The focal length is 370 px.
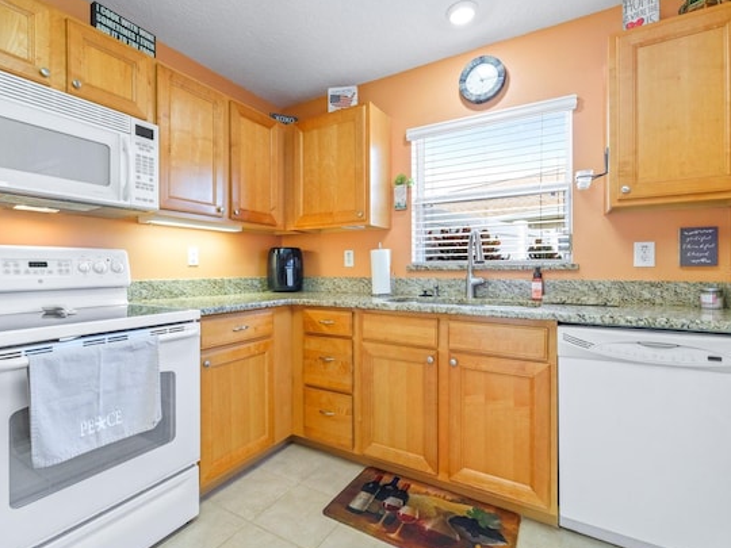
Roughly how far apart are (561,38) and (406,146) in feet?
3.26

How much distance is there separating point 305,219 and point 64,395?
1.72m

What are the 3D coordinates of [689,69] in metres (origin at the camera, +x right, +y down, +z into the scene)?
(1.32, -0.84, 1.61)

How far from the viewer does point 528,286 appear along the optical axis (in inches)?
84.4

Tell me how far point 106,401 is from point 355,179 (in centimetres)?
176

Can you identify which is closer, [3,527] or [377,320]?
[3,527]

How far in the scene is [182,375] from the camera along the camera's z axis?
5.12ft

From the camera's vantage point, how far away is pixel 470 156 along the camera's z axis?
2365mm

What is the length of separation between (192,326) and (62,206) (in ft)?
2.53

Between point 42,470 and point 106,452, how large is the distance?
19 cm

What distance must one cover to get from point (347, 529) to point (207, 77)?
2698 mm

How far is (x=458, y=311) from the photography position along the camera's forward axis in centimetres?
178

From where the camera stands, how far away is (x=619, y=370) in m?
1.49

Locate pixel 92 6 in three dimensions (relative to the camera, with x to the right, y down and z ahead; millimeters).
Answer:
(-1219, -1197, 1580)

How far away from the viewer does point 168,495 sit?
150 centimetres

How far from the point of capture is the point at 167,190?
5.94ft

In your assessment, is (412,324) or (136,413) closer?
(136,413)

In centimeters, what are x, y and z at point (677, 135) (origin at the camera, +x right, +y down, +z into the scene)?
(129, -57, 164)

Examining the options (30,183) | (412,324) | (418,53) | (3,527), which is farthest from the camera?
(418,53)

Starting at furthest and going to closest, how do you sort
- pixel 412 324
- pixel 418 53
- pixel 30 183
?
pixel 418 53 > pixel 412 324 > pixel 30 183

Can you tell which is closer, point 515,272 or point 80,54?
point 80,54

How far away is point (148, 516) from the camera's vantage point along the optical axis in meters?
1.41

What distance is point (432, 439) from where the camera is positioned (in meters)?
1.88
